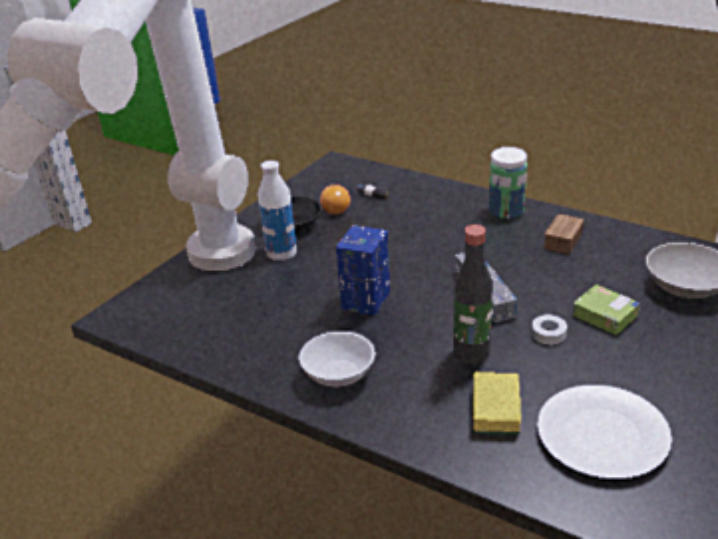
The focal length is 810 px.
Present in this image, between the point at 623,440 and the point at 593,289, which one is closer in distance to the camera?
the point at 623,440

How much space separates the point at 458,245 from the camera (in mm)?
1592

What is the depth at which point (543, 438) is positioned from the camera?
111.8cm

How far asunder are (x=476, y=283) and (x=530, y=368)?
6.99 inches

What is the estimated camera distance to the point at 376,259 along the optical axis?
1371 mm

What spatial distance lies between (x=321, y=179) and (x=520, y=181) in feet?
1.565

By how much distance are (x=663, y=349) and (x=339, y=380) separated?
20.98 inches

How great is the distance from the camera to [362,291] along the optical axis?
1.393 m

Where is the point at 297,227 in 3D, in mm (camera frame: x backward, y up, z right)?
(-1636, 83, -122)

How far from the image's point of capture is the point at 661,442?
1099 mm

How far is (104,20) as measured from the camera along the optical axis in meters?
1.033

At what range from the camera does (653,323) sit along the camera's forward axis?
1.348 m

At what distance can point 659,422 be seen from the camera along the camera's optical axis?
3.711 feet

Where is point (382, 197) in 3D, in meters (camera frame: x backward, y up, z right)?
(-1.762, 0.155, 0.054)

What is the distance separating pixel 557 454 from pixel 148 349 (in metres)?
0.697
